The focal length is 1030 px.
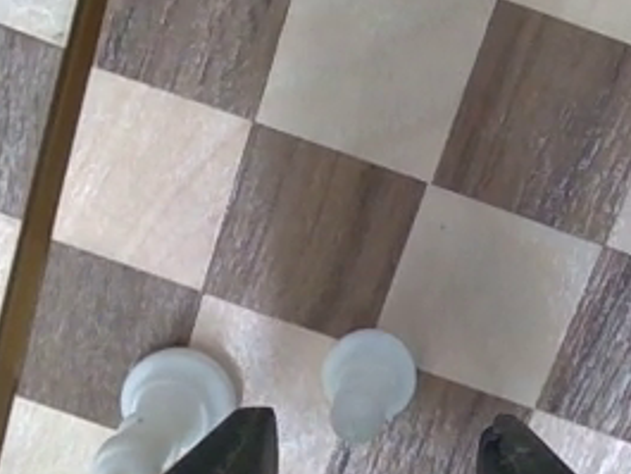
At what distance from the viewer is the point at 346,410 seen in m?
0.167

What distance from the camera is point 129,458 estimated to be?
0.152 m

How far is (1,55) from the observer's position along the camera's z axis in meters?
0.174

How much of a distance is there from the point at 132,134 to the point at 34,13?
2.4 centimetres

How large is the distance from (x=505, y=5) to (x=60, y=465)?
113mm

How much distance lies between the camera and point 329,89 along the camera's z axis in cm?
16.5

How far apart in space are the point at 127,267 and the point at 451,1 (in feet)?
0.229

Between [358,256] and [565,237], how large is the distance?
0.111 ft

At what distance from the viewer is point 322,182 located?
16.9cm

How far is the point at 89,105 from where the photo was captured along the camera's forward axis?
0.566 feet

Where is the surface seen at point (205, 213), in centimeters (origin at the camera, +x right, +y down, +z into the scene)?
(-1.8, -0.4, 17.4)

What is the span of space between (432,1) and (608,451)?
8.1 cm

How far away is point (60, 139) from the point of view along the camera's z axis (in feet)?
0.577

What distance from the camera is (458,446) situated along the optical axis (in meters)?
0.176

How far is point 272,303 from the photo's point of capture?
0.576 ft

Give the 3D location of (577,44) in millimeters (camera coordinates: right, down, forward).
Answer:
(40, -29, 157)

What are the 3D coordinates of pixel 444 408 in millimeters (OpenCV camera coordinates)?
(22, 30, 175)

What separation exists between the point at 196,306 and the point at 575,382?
0.066 metres
